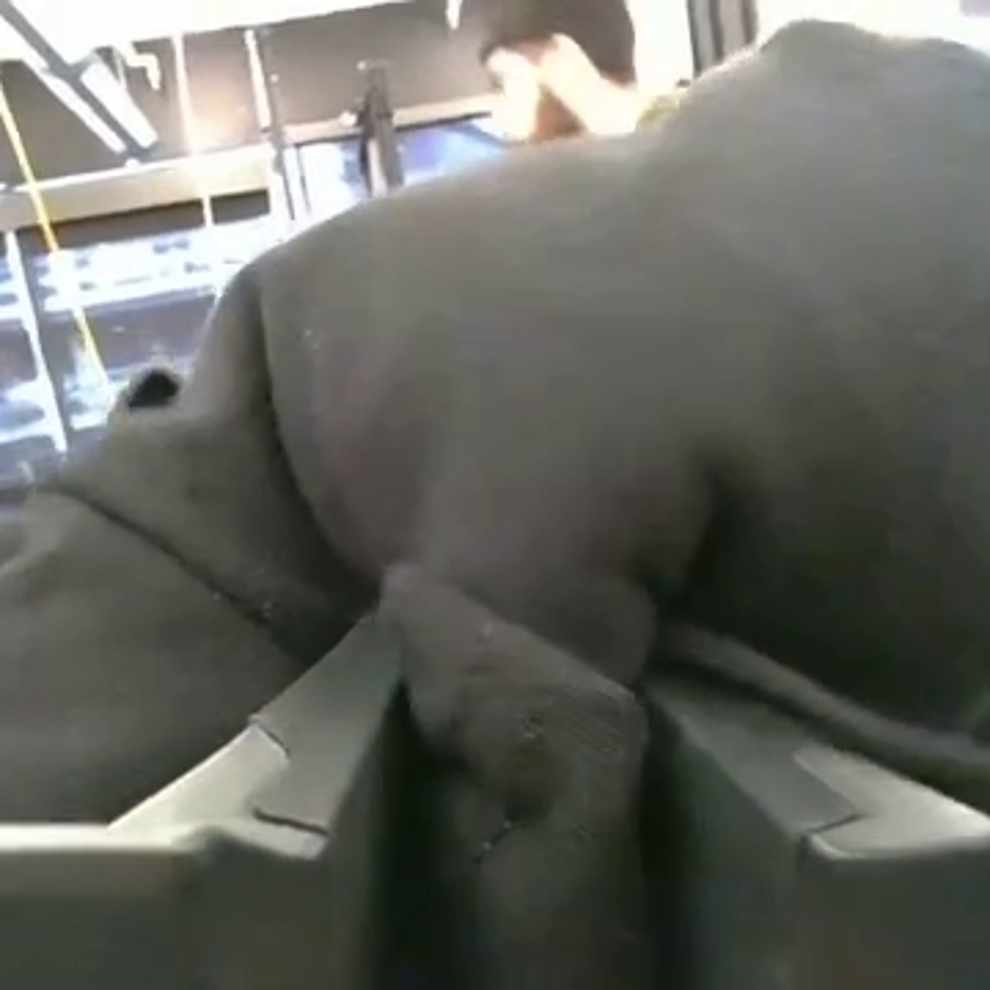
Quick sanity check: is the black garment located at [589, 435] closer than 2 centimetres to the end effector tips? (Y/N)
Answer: N.
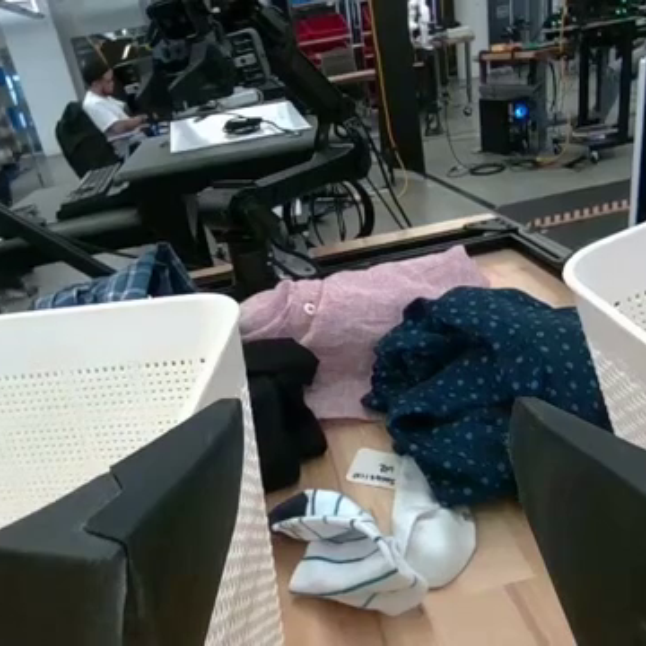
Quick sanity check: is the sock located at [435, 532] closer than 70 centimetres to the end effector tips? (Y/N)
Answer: Y.
